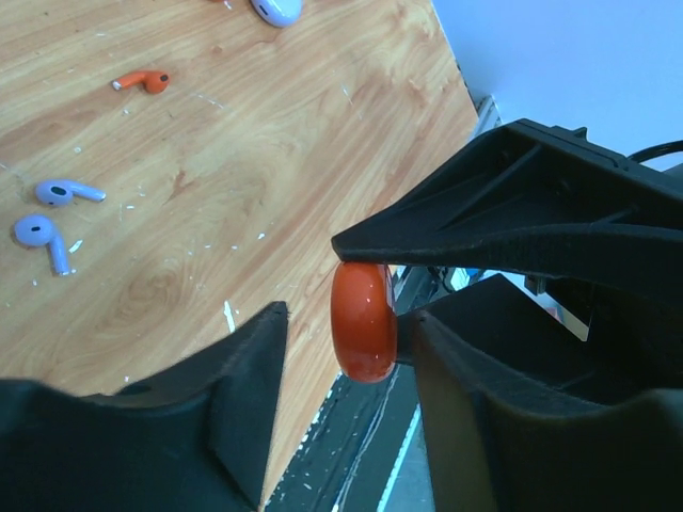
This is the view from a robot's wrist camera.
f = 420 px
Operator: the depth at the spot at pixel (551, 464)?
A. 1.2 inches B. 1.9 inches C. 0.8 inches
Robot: B. 1.9 inches
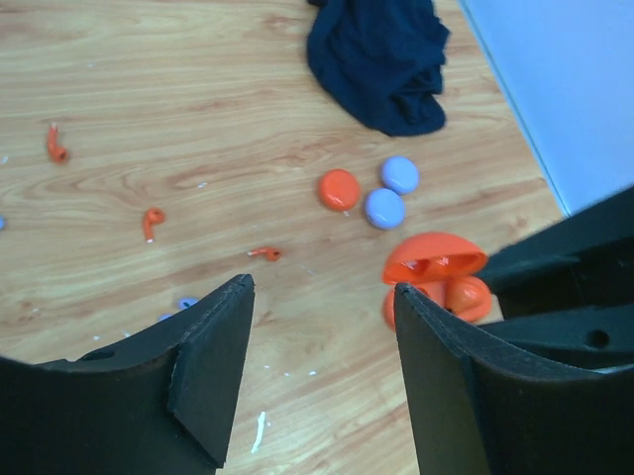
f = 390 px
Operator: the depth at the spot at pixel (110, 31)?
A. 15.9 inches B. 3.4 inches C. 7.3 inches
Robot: A. 15.9 inches
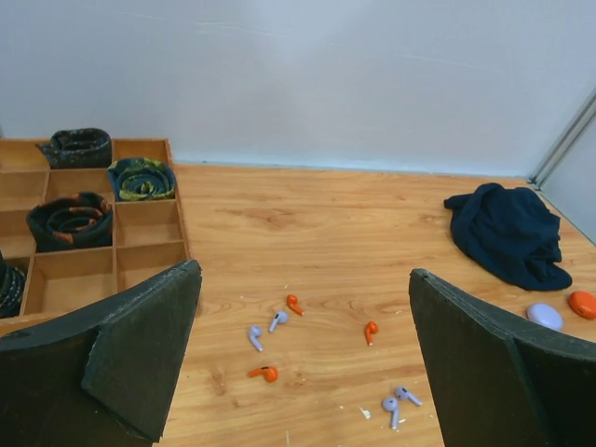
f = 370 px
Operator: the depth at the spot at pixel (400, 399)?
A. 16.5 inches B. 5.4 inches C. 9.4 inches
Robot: A. 16.5 inches
